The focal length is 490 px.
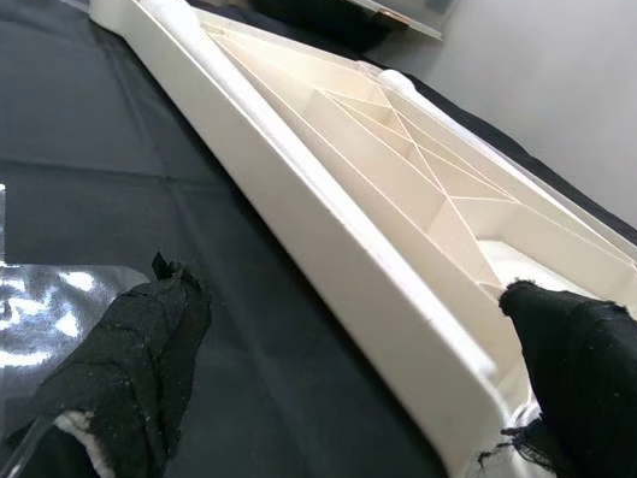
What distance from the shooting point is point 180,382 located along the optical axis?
0.082 m

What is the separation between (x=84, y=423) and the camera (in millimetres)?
60

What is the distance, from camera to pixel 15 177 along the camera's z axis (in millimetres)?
190

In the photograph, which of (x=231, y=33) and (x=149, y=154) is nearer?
(x=149, y=154)

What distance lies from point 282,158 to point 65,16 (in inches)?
10.53

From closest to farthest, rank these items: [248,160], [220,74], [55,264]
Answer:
[55,264]
[248,160]
[220,74]

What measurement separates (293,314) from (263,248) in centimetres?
4.2

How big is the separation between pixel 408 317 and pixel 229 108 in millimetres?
146

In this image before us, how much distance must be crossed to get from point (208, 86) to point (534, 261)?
232 mm

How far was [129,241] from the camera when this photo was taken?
18.8cm

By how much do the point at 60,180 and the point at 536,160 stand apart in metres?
0.702

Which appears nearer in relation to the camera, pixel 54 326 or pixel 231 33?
pixel 54 326

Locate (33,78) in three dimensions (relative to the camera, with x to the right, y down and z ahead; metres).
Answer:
(-0.154, -0.086, 0.265)

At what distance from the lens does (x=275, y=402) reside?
0.497 feet

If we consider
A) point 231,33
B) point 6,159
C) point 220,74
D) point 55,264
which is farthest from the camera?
point 231,33

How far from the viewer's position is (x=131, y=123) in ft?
0.883

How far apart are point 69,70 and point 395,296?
0.808 feet

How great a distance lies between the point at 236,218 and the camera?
9.18 inches

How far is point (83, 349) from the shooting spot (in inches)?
2.72

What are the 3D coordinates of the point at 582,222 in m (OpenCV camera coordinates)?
(0.173, -0.011, 0.316)

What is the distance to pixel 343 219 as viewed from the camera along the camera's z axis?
19.0cm

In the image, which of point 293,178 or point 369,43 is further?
point 369,43

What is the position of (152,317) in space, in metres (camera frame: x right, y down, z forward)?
(-0.026, 0.012, 0.079)
